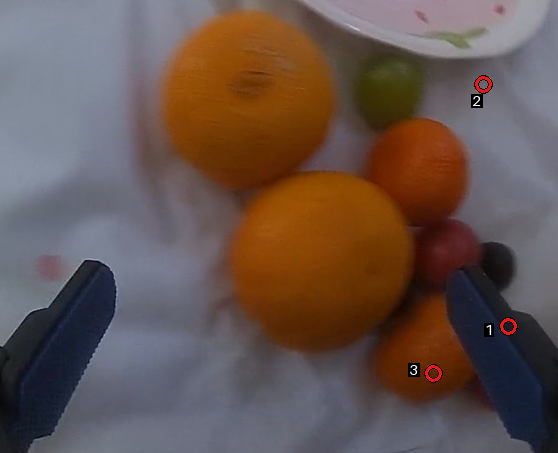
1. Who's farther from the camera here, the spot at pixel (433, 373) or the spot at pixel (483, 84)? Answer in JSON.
{"estimate": "spot at pixel (483, 84)"}
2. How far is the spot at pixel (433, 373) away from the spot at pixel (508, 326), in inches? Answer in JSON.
{"estimate_in": 2.7}
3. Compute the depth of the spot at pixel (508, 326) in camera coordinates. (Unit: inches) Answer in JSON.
{"estimate_in": 3.2}
